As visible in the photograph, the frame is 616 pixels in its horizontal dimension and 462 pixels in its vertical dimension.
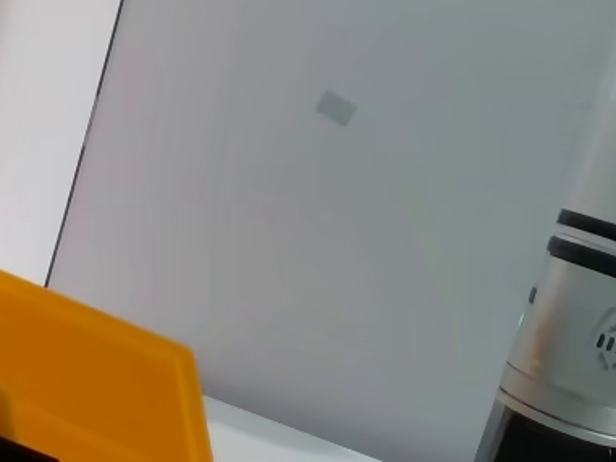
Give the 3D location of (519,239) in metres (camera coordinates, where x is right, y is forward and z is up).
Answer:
(0.172, 0.795, -0.007)

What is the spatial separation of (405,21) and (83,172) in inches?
11.84

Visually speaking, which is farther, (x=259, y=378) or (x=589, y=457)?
(x=259, y=378)

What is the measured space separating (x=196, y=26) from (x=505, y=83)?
0.258m

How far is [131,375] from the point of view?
494 millimetres

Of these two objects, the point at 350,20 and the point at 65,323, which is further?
the point at 350,20

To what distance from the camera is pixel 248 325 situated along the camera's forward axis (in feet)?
2.756

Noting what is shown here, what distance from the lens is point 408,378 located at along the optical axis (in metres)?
0.817

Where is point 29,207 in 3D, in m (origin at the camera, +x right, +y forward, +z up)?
(-0.223, 0.805, 0.018)

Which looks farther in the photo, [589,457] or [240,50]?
[240,50]

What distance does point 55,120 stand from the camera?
80.2 centimetres

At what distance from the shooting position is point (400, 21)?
31.54 inches

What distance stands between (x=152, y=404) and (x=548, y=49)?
45.6cm

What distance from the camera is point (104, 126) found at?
0.853 metres

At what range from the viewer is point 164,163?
2.775ft

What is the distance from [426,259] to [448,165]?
79 mm

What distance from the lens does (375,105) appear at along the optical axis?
0.809 meters

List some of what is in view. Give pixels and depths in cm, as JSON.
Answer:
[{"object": "trash can", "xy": [44, 428], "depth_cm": 50.4}]
